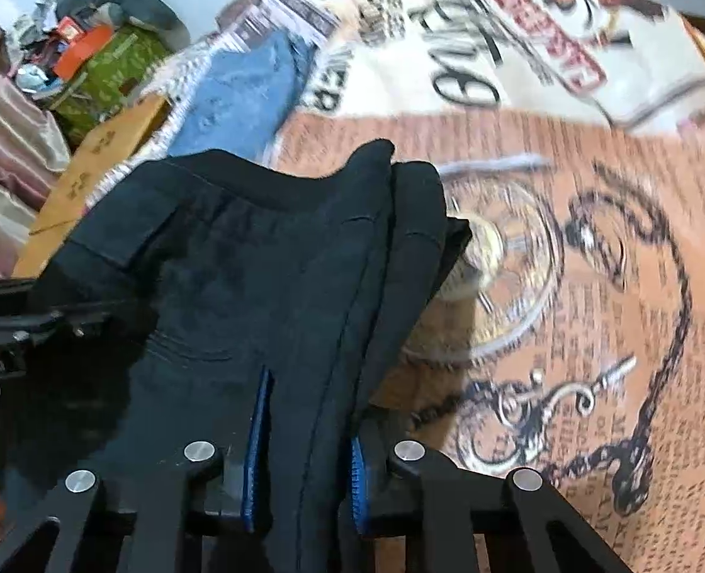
Would you say the spot at pixel x=289, y=149 or the spot at pixel x=478, y=129 is farther from the camera?
The spot at pixel x=289, y=149
From the camera's point of view, is the spot at pixel x=197, y=373 more than 0.37m away?
No
how far the spot at pixel x=447, y=50 from the spot at pixel x=197, y=373
Round it.
0.33m
Distance to the spot at pixel x=138, y=269 exceeds distance to the spot at pixel x=432, y=568 by how much? Round it.
0.12m
